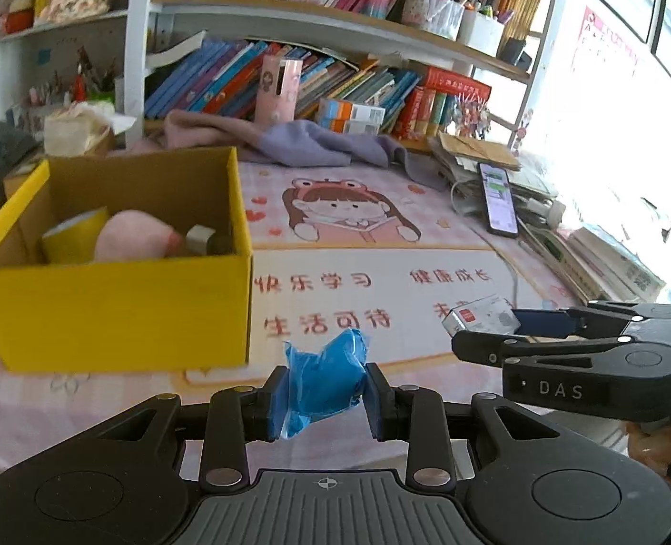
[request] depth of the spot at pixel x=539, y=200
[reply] about 70cm
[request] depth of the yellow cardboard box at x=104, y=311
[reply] about 21cm
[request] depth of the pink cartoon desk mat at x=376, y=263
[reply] about 45cm
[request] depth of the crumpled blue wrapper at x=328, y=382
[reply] about 13cm
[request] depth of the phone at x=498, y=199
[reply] about 64cm
